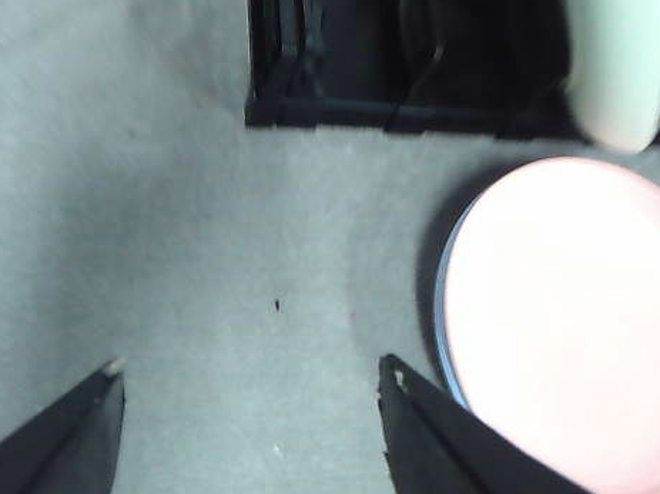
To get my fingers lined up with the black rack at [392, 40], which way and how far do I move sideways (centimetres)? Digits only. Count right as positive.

8.4

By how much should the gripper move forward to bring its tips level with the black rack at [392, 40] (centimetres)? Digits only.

30.6

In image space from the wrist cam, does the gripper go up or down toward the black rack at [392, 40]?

up

